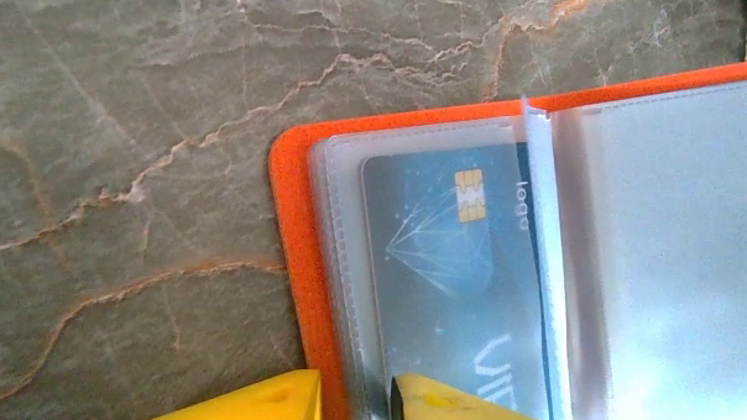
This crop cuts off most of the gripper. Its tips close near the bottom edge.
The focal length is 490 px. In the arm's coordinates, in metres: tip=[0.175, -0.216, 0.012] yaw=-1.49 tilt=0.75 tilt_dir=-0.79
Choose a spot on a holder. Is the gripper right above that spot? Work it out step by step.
Holder: pixel (297, 283)
Spot straight below the gripper: (348, 400)
Gap right in the image ≈ -0.008 m
Gap up in the image ≈ 0.023 m
Image right, in the arm's axes = (cos(yaw), sin(yaw)) = (cos(-1.49), sin(-1.49)) = (0.081, -0.997)
Image up, in the arm's axes = (-sin(yaw), cos(yaw)) = (0.997, 0.081)
Move = gap right · image right + gap up · image up = -0.008 · (0.081, -0.997) + 0.023 · (0.997, 0.081) = (0.022, 0.010) m
New position = tip + move = (0.175, -0.216) + (0.022, 0.010) = (0.197, -0.206) m
Length of the move = √(0.022² + 0.010²) = 0.024 m
Lined up (within 0.02 m)? 0.024 ≥ 0.02, so no
